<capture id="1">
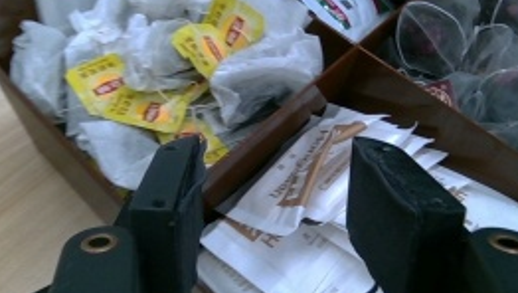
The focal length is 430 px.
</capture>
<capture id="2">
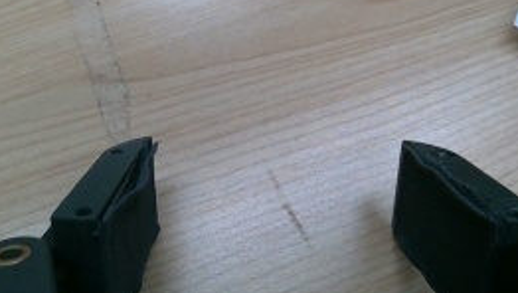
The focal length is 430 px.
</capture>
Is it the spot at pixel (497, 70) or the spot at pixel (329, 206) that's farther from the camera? the spot at pixel (497, 70)
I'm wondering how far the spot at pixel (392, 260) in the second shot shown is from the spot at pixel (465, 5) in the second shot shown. approx. 9.3 cm
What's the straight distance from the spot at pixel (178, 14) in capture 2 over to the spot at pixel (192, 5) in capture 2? approx. 0.6 cm
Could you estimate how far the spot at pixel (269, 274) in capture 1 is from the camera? approx. 16.4 cm
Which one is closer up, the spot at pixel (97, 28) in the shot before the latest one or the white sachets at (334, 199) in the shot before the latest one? the white sachets at (334, 199) in the shot before the latest one
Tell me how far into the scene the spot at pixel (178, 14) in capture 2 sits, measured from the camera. approx. 14.1 cm
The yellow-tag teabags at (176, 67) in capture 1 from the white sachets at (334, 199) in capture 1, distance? approx. 8.8 cm
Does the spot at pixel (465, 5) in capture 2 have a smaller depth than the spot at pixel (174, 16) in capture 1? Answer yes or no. yes
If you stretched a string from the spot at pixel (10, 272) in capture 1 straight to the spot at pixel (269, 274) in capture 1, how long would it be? approx. 11.1 cm
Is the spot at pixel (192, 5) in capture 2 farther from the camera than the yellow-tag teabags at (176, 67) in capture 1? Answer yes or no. no
